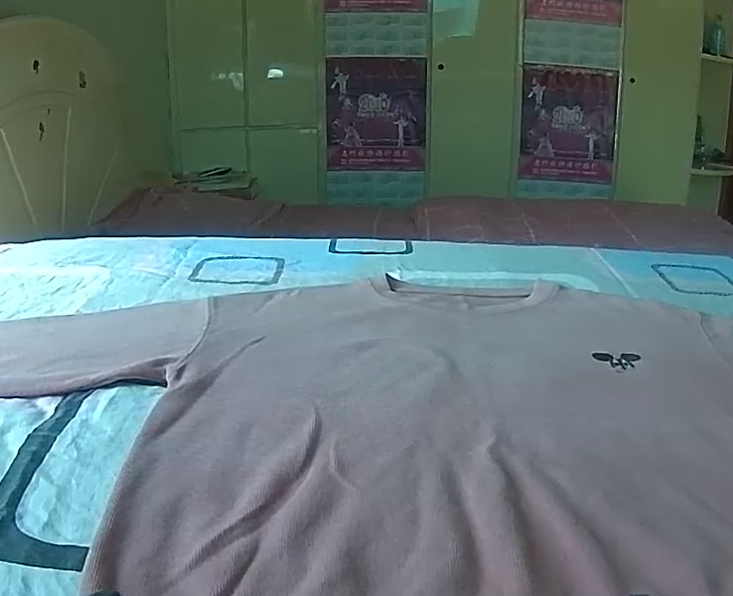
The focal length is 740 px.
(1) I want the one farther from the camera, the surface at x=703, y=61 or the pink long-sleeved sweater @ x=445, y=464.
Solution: The surface at x=703, y=61.
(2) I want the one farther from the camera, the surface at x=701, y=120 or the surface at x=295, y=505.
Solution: The surface at x=701, y=120.
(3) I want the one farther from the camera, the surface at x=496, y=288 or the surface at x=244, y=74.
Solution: The surface at x=244, y=74.
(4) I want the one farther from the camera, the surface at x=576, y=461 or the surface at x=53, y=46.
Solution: The surface at x=53, y=46.
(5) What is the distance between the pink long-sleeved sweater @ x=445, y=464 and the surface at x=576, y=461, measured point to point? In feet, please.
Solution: About 0.3 feet.
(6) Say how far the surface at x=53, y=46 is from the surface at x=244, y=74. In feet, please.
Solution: About 3.9 feet.
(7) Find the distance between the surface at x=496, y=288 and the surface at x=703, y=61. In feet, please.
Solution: About 8.9 feet.
